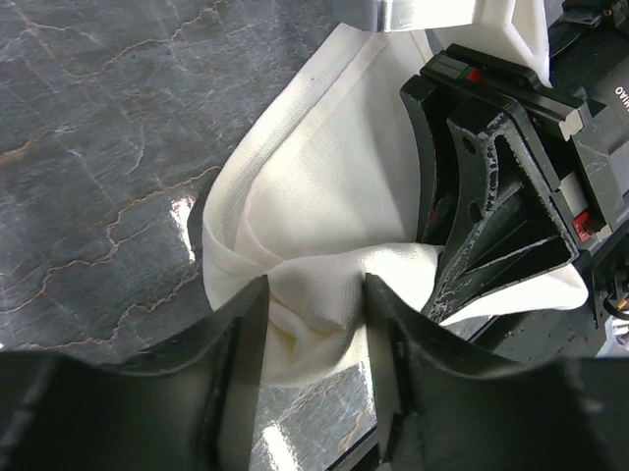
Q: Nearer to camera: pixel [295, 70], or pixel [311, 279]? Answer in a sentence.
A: Pixel [311, 279] is nearer.
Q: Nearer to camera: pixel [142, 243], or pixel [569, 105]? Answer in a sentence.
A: Pixel [569, 105] is nearer.
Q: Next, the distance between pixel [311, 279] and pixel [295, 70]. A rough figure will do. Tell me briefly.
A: Close to 100mm.
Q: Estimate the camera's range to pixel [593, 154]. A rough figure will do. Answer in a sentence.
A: The depth is 135mm.
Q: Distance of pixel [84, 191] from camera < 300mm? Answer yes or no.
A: yes
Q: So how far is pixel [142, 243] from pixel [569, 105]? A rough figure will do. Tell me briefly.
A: 152mm
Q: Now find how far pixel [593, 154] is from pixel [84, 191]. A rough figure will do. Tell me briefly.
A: About 178mm apart.
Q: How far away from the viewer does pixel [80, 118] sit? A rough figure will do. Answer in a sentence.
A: That's 129mm.
